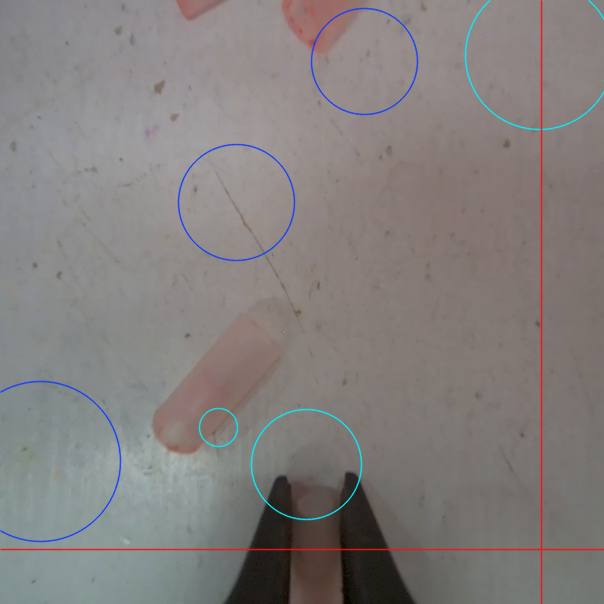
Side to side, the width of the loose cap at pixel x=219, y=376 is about 17mm.
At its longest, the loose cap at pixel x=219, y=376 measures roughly 43mm.
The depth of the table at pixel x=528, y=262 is 98mm.
